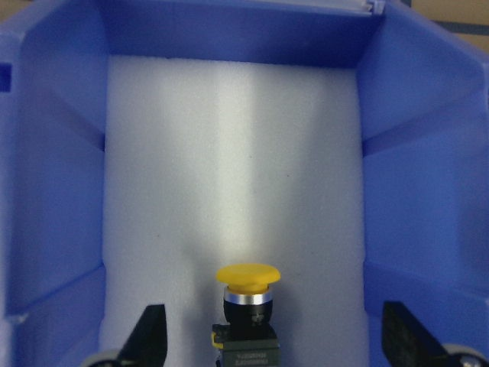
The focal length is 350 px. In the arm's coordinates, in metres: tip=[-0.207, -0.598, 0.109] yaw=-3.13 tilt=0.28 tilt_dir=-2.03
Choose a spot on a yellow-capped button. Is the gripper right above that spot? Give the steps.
Yellow-capped button: pixel (243, 278)
Spot straight below the gripper: (258, 298)
Gap right in the picture: about -0.008 m
Gap up in the picture: about 0.010 m
Picture right, in the arm's axes = (cos(yaw), sin(yaw)) = (cos(-3.13), sin(-3.13)) = (-1.000, -0.012)
Picture up, in the arm's axes = (-sin(yaw), cos(yaw)) = (0.012, -1.000)
Move = gap right * picture right + gap up * picture up = -0.008 * (-1.000, -0.012) + 0.010 * (0.012, -1.000) = (0.008, -0.010) m
Goal = tip + move = (-0.207, -0.598) + (0.008, -0.010) = (-0.199, -0.608) m
Length of the move = sqrt(0.008^2 + (-0.010)^2) = 0.013 m
Lined up (within 0.02 m)? 0.013 < 0.02, so yes
